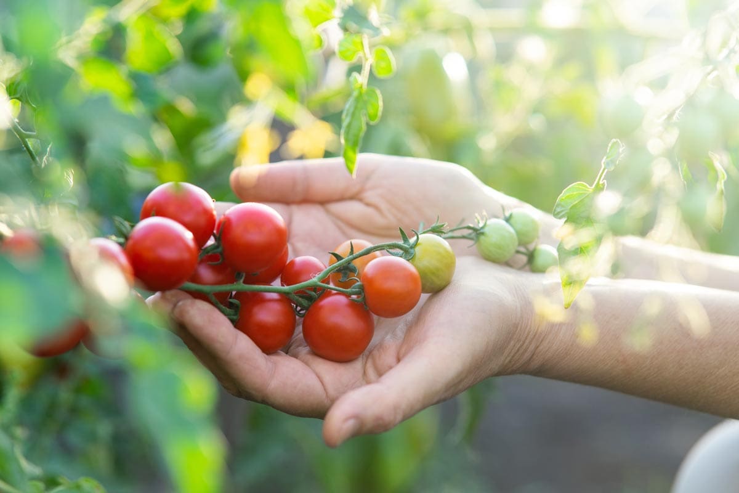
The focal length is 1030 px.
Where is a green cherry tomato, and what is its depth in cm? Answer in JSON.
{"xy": [433, 262], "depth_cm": 44.5}
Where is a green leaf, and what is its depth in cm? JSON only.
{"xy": [352, 129], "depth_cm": 39.2}
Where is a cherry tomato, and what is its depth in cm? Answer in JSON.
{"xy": [183, 207], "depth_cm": 40.3}
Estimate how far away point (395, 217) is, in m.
0.56
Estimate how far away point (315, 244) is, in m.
0.55
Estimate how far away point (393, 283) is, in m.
0.42
